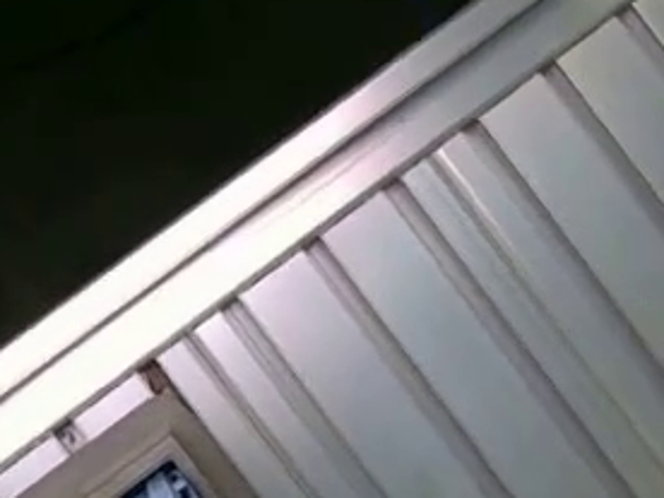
Going by depth from the camera, is the spot at pixel (22, 42) the nearer one relative to the spot at pixel (229, 280)? -> No
Please report the distance between the lens and the spot at pixel (554, 381). (Unit: centimetres) Use a full sentence. -> Seen from the camera, the spot at pixel (554, 381) lies at a depth of 38.9 centimetres.
Camera-to-spot at pixel (123, 111) range, in centimetres? Use a full sentence. -> From where the picture was taken, the spot at pixel (123, 111) is about 119.1 centimetres away.
Distance, the spot at pixel (229, 280) to the spot at pixel (554, 381), in centimetres? Use a full sentence. -> The segment joining the spot at pixel (229, 280) and the spot at pixel (554, 381) has a length of 13.4 centimetres.
For this image, determine the depth of the spot at pixel (350, 477). (Unit: centimetres) Use a full sentence. -> The distance from the camera to the spot at pixel (350, 477) is 37.0 centimetres.
Compute the norm of the vector from the spot at pixel (22, 42) to the spot at pixel (350, 477). (Unit: centimetres) Use a full sentence. -> Measured in 3D, the distance from the spot at pixel (22, 42) to the spot at pixel (350, 477) is 96.3 centimetres.
